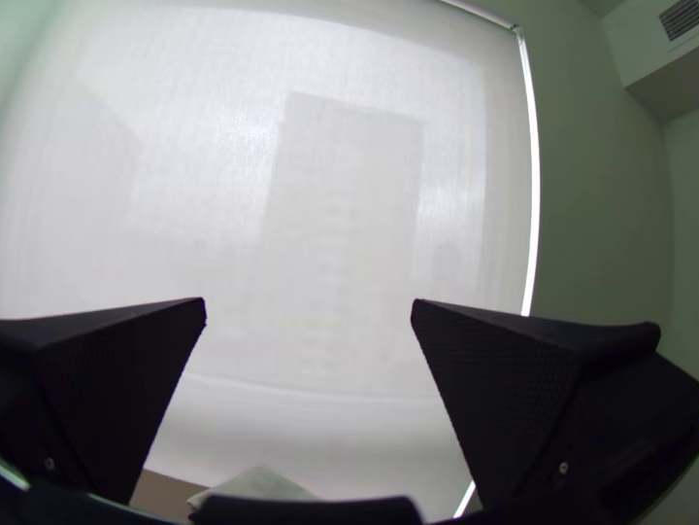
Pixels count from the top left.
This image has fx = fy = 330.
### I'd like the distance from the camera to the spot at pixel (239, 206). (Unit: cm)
~58.3 cm

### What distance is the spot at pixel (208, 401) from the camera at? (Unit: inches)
~22.9 in

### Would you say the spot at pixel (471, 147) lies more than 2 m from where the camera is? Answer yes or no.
no

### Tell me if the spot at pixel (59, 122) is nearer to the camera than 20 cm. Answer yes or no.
no

